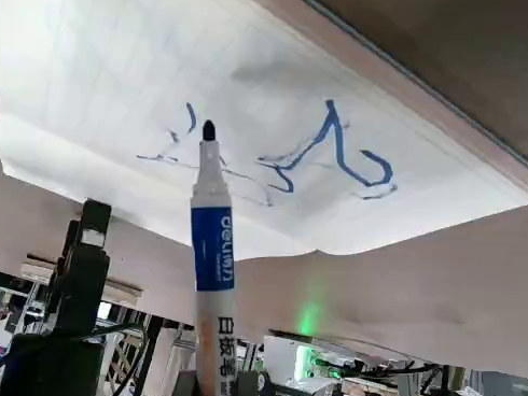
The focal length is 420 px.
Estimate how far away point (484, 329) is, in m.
0.432
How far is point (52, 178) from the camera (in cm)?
29.6
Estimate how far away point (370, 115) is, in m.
0.144
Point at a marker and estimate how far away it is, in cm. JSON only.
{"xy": [210, 204], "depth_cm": 13.3}
